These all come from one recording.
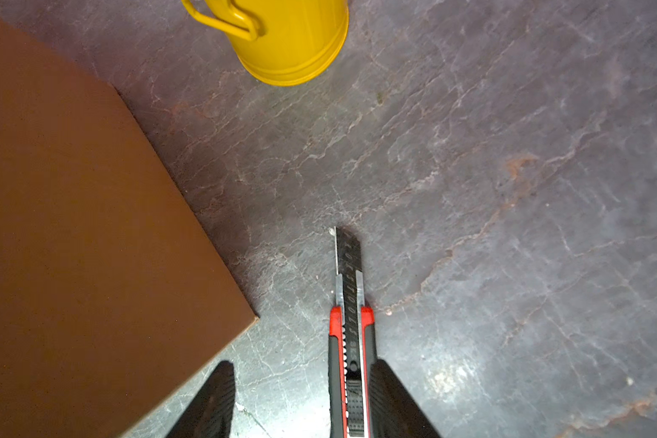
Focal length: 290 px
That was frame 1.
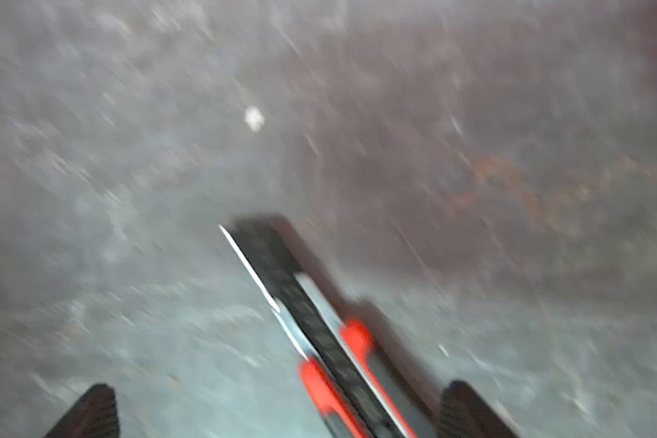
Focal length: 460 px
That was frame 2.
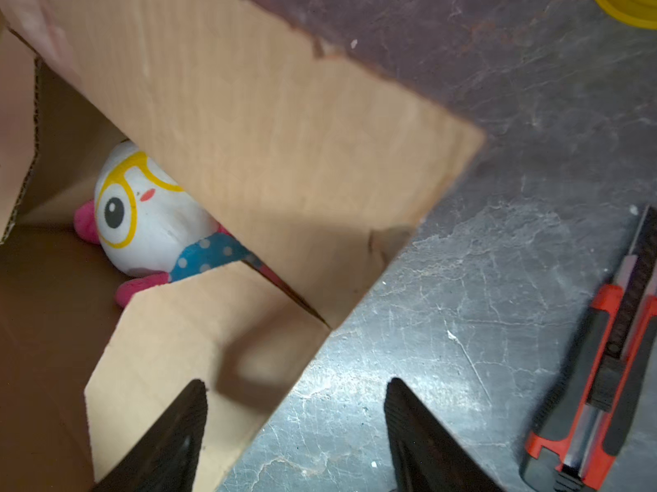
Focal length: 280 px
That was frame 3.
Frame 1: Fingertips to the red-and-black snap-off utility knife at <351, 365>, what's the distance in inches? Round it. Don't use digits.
Four inches.

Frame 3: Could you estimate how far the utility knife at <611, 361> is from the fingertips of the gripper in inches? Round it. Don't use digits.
Nine inches.

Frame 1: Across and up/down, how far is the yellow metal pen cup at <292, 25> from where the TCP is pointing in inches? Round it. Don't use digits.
Zero inches to the left; four inches up.

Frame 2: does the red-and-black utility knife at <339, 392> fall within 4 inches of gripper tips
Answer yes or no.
Yes.

